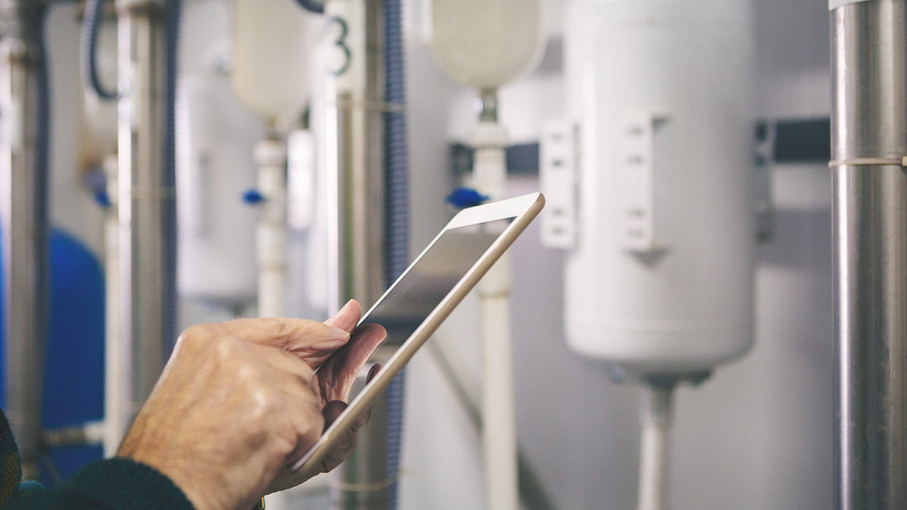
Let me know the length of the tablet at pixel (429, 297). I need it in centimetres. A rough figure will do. 21
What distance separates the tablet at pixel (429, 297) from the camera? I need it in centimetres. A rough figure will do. 58
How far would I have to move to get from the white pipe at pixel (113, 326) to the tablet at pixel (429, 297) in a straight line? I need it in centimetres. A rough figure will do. 131
